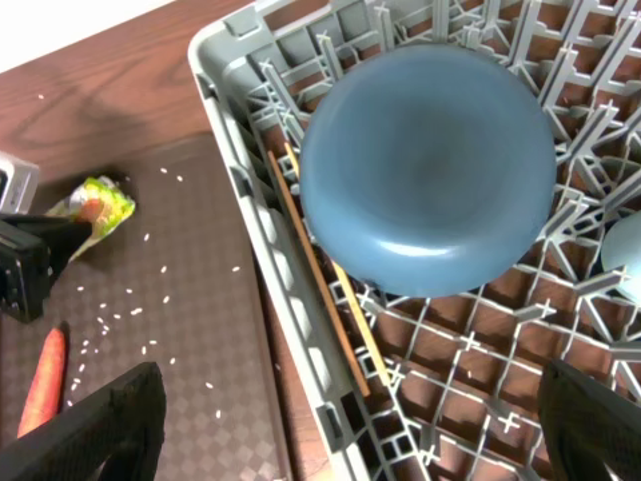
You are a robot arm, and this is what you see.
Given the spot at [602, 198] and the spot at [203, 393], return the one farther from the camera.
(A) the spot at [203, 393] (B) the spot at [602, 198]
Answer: A
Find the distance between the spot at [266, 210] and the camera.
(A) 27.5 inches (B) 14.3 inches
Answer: B
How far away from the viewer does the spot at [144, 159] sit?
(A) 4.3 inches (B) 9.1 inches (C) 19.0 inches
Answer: C
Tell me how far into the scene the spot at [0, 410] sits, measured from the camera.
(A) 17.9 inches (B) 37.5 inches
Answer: A
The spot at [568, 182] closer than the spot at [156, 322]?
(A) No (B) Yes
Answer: B
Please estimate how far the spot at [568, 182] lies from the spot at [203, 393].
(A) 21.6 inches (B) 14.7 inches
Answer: B
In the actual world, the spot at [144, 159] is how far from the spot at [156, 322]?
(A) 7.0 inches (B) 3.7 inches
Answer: A
